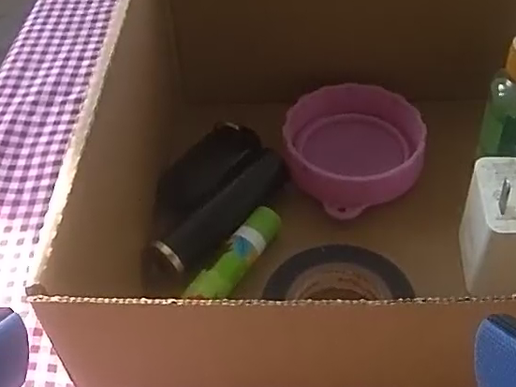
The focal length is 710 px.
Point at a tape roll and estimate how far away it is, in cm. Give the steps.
Position in the image: (339, 277)
Edge pixels: (272, 272), (404, 272)
Span in pixels = 404 − 272 = 132 px
Real span ≈ 5.4 cm
Distance = focal length × real span ÷ span in pixels = 710 × 5.4 ÷ 132 = 29.0 cm
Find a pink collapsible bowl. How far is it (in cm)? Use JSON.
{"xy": [355, 149], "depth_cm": 33.7}
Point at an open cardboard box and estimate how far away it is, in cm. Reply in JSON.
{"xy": [100, 341], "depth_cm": 18.4}
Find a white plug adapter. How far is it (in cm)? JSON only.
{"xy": [505, 224], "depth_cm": 25.3}
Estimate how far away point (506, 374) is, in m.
0.121
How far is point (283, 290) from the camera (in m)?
0.276
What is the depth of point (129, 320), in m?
0.176
